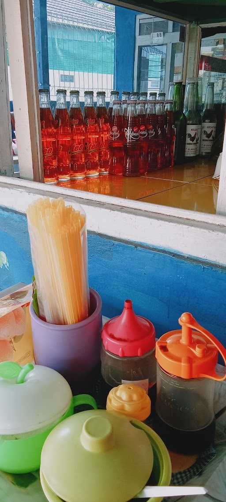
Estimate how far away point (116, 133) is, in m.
1.415
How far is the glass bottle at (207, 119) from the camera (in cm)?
181.8
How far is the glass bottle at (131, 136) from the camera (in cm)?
135.4
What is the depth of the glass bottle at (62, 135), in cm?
134.1
